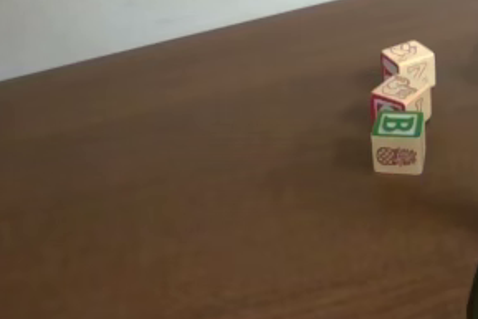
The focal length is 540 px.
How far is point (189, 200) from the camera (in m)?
0.383
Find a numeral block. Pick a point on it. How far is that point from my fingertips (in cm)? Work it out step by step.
Where the fingertips would meet: at (205, 290), depth: about 9.5 cm
Numeral block: at (409, 60), depth: about 41.5 cm
Ahead = object depth - fingertip depth = 41.5 - 9.5 = 32.0 cm
Right of the fingertips: about 15.4 cm
Down from the fingertips: about -6.5 cm
Distance = sqrt(ahead^2 + right^2 + down^2) = sqrt(32.0^2 + 15.4^2 + (-6.5)^2) = 36.1 cm
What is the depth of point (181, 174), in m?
0.412
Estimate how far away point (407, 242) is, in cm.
30.8
